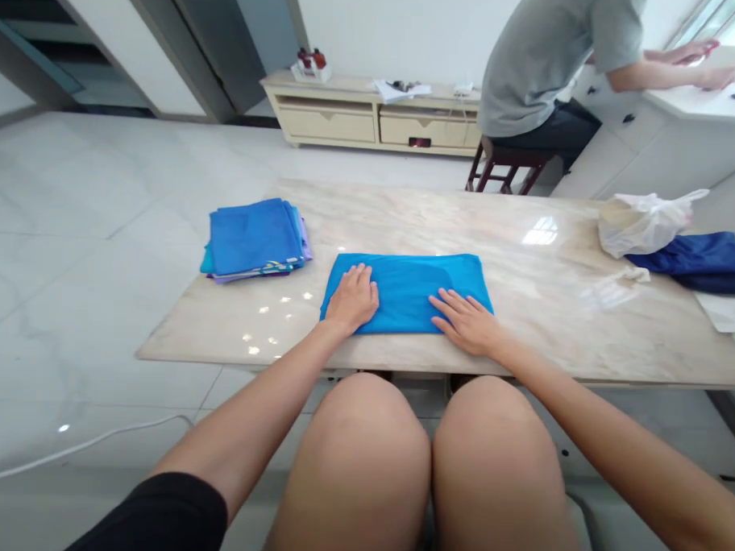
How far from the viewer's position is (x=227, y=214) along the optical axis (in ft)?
1.988

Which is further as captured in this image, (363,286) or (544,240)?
(544,240)

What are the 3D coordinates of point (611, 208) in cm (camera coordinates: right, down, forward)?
(59.9, -22.2, 51.9)

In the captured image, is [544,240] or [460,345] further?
[544,240]

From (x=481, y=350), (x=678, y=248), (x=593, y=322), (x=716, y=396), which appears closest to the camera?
(x=481, y=350)

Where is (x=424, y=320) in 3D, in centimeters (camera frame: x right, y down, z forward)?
(10.8, 11.5, 46.1)

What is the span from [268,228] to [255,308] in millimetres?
221

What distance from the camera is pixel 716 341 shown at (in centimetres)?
37.5

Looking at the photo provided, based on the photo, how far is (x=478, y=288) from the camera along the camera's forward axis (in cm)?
50.2

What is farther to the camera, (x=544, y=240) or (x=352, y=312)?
(x=544, y=240)

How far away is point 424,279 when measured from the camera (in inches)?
20.57

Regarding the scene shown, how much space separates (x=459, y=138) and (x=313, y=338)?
6.300 feet

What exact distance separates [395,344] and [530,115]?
1.118m

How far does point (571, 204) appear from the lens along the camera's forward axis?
0.669 metres

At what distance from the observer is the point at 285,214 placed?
0.610m

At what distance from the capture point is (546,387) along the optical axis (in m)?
0.275

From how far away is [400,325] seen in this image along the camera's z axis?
462 millimetres

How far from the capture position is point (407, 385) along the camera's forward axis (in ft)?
2.410

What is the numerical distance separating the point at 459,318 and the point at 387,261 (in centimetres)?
23.6

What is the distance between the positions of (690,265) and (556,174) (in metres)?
1.066

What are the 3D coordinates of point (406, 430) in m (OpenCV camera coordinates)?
(0.034, 0.180, 0.211)

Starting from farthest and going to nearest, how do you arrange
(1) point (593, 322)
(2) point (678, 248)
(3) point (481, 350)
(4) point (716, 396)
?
(4) point (716, 396) → (2) point (678, 248) → (1) point (593, 322) → (3) point (481, 350)

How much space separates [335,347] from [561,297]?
18.48 inches
